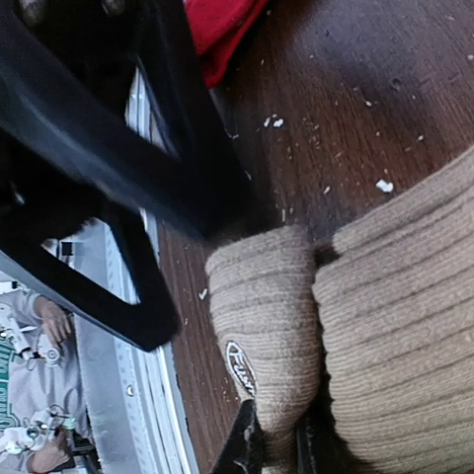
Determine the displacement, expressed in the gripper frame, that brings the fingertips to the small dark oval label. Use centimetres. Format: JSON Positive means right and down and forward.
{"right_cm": -1.1, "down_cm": -2.0, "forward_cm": 0.1}
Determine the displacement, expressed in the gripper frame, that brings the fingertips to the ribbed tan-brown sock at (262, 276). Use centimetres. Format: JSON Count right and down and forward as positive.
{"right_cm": -0.5, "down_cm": -4.5, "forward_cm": 0.9}
